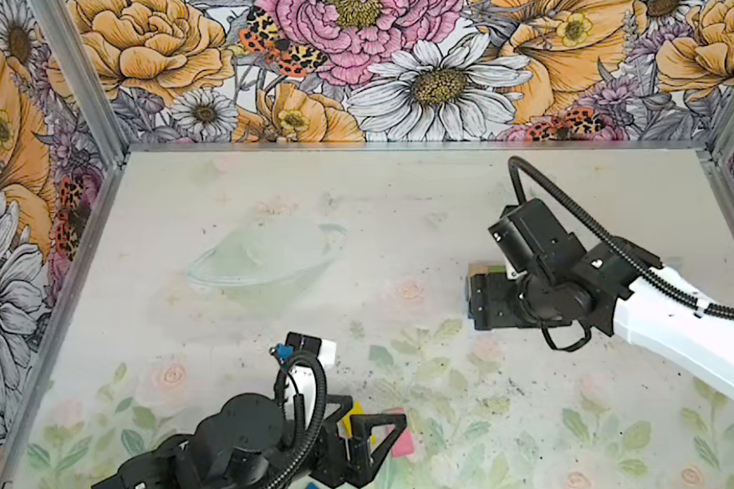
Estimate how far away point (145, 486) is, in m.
0.545
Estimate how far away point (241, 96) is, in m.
1.193
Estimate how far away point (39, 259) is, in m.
1.016
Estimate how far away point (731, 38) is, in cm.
110.1
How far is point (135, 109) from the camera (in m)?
1.209
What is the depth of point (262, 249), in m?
1.090
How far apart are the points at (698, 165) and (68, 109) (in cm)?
116.4
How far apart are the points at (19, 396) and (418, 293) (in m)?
0.627
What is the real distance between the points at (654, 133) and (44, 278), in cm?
114.4
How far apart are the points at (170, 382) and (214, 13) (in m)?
0.595
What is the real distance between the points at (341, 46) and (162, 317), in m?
0.545
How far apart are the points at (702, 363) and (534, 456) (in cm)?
41.5
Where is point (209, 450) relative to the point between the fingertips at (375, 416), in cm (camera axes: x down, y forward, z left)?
-3.9, -19.9, 13.0
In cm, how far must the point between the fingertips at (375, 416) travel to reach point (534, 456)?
27.8
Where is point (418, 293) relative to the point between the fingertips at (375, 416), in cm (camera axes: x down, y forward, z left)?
-9.6, 30.9, -6.0
